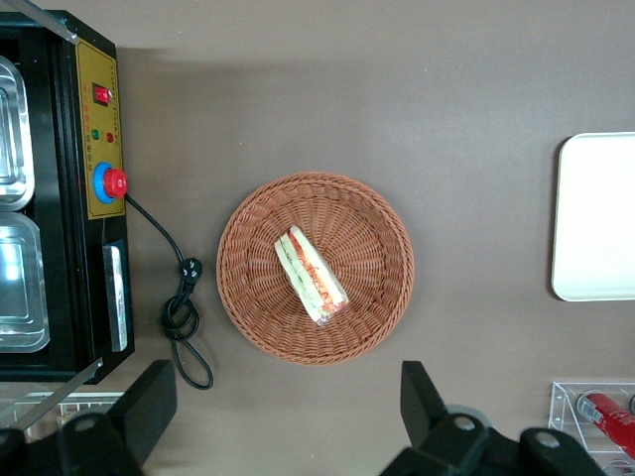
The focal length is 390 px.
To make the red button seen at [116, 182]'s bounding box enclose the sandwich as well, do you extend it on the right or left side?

right

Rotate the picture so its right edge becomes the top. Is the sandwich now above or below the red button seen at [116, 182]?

above

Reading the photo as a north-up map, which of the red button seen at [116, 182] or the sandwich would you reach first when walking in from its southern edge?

the sandwich

